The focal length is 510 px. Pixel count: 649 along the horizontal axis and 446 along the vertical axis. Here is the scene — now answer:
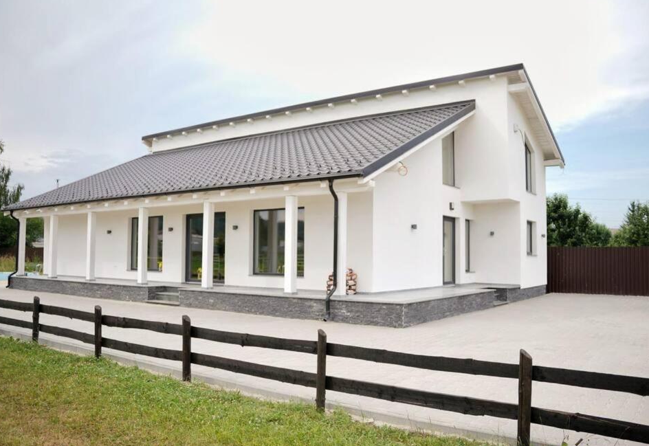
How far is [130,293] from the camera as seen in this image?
560 inches

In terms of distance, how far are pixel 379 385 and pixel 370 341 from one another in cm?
384

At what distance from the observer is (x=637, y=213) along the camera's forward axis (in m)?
27.3

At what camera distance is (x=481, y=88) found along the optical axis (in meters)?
15.2

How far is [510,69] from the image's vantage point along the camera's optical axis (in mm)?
14359

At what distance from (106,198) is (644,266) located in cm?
1836

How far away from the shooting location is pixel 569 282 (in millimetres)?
19669

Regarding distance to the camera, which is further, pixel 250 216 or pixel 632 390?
pixel 250 216

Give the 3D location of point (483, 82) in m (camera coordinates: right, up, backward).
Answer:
(4.74, 4.20, -15.18)

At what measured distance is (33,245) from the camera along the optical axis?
35575 mm

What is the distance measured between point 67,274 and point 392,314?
14.0 metres

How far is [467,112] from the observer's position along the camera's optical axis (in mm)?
14805

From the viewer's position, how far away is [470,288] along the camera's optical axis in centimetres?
1419

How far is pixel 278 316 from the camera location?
11190 mm

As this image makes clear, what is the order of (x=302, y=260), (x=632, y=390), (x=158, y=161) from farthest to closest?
1. (x=158, y=161)
2. (x=302, y=260)
3. (x=632, y=390)

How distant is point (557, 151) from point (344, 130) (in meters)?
9.43

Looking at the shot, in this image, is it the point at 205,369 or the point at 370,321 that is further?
the point at 370,321

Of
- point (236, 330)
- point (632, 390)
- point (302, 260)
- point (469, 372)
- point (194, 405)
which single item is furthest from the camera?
point (302, 260)

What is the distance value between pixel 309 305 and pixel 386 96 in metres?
8.54

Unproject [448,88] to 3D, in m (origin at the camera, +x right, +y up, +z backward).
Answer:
(3.81, 4.12, -15.65)

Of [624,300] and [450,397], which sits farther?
[624,300]

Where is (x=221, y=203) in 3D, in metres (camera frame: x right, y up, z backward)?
(-2.93, 0.56, -14.33)

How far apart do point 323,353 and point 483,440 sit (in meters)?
1.55
